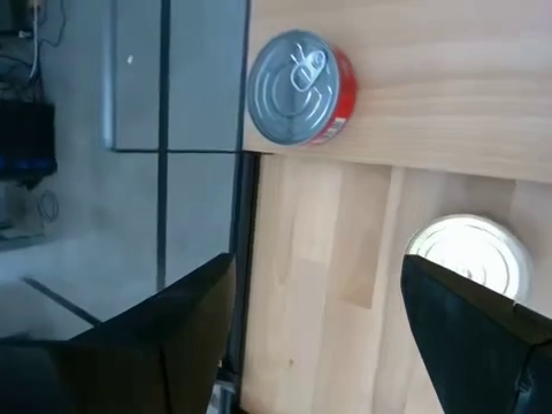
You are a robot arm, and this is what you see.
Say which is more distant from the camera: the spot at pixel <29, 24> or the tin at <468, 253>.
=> The spot at pixel <29, 24> is farther.
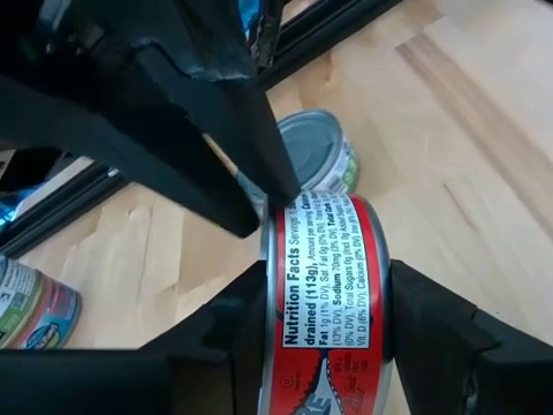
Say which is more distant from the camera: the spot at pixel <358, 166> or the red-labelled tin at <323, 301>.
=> The spot at pixel <358, 166> is farther.
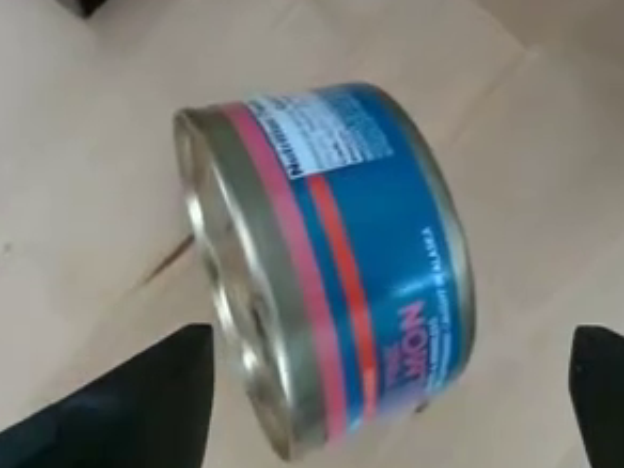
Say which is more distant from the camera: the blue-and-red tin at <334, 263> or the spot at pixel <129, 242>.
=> The spot at pixel <129, 242> is farther.
